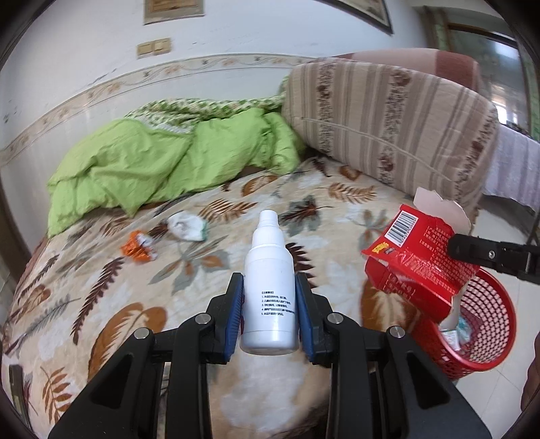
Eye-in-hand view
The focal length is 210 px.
Query: Between the green duvet at <162, 165> and the orange wrapper at <138, 248>, which is nearer the lens? Answer in a sentence.
Result: When the orange wrapper at <138, 248> and the green duvet at <162, 165> are compared by distance to the camera, the closer is the orange wrapper.
Query: is the white crumpled mask at <187, 226> over 10 centimeters wide
Result: No.
Query: Tell me which of the white plastic bottle at <269, 287> and the striped cushion at <388, 128> sits nearer to the lens. Answer in a sentence.
Result: Between the white plastic bottle at <269, 287> and the striped cushion at <388, 128>, the one more in the foreground is the white plastic bottle.
Query: Please report the distance between the lens and the white crumpled mask at <187, 226>. [cm] Answer in a sentence.
Result: The white crumpled mask at <187, 226> lies at roughly 42.1 centimeters from the camera.
Query: Report the depth value at the leaf-patterned blanket at <101, 304>. [cm] Answer in a sentence.
Result: In this image, the depth of the leaf-patterned blanket at <101, 304> is roughly 26.5 centimeters.
